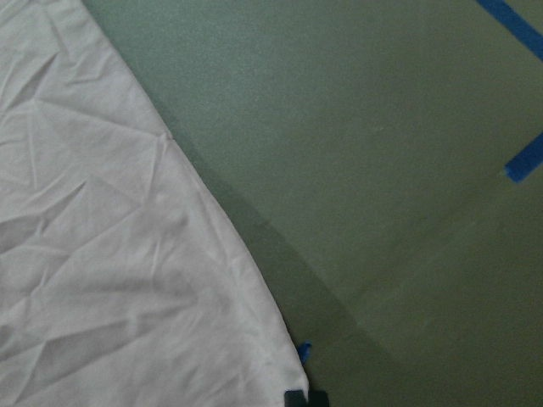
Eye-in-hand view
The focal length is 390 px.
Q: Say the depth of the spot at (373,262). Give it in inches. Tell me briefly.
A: The range from the camera to the spot at (373,262) is 7.3in.
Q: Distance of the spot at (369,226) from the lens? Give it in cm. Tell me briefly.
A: The estimated depth of the spot at (369,226) from the camera is 18.9cm.
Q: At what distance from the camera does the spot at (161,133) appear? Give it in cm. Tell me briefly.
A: Relative to the camera, the spot at (161,133) sits at a depth of 20.7cm.
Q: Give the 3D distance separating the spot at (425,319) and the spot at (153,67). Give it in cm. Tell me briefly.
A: As the crow flies, the spot at (425,319) to the spot at (153,67) is 18.9cm.
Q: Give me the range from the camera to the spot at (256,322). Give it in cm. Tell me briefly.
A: In this image, the depth of the spot at (256,322) is roughly 18.2cm.
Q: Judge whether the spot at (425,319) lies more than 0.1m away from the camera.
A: Yes
